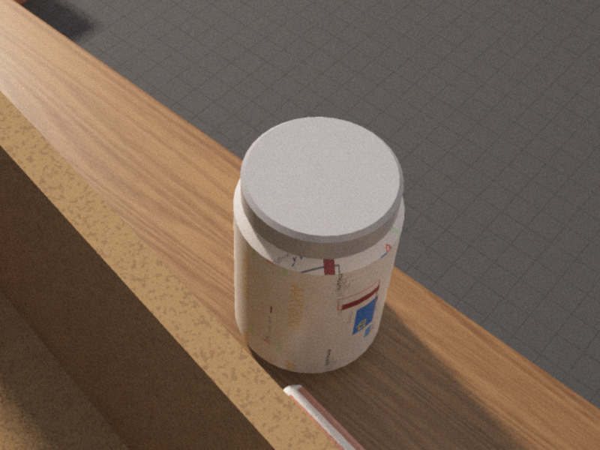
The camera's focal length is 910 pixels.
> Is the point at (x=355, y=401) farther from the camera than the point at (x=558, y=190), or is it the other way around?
The point at (x=558, y=190)
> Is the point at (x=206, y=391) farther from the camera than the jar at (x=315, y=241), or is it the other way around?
The jar at (x=315, y=241)
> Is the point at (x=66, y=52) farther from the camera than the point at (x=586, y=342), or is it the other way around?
The point at (x=586, y=342)
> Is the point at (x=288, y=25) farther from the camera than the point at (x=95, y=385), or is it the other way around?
The point at (x=288, y=25)
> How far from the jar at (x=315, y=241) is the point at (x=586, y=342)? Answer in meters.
0.95 m
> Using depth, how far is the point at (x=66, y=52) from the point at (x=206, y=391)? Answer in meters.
0.36 m
